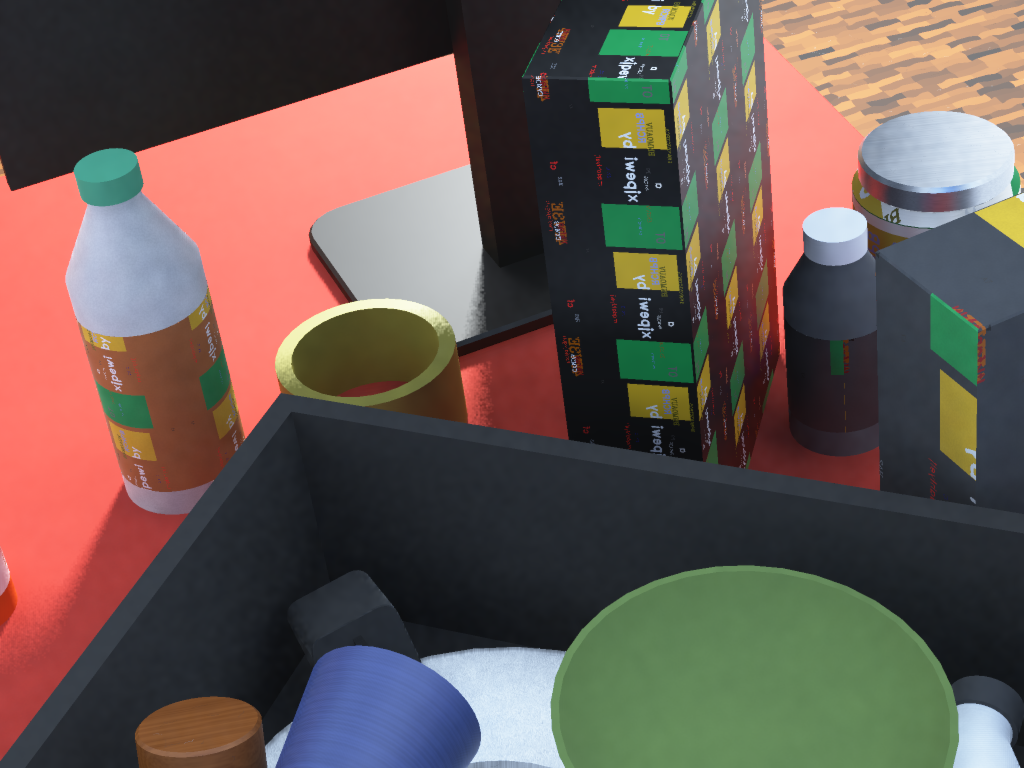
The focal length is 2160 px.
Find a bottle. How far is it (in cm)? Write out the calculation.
Pixel: (150, 339)
Edge pixels: (85, 348), (214, 311)
Size in pixels = √((214 − 85)² + (348 − 311)²) = 134 px
Actual size ≈ 6.4 cm
Distance = focal length × actual size / size in pixels = 2160 × 6.4 / 134 = 103.2 cm
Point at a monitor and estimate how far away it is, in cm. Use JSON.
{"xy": [285, 57], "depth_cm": 112.1}
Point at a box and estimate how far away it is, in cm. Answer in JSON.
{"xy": [657, 222], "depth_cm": 87.8}
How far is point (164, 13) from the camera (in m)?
1.081
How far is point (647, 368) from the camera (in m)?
0.926
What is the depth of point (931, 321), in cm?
83.8
